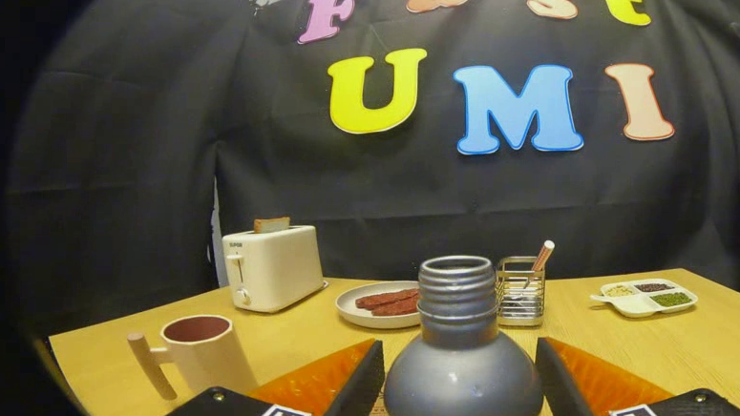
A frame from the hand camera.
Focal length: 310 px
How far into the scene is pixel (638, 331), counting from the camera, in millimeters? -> 273
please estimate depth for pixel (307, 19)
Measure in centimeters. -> 105
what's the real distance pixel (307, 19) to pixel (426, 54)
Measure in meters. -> 0.61
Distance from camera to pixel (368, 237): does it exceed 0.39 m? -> Yep.
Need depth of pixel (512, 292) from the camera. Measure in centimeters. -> 43
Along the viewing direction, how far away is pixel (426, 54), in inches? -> 33
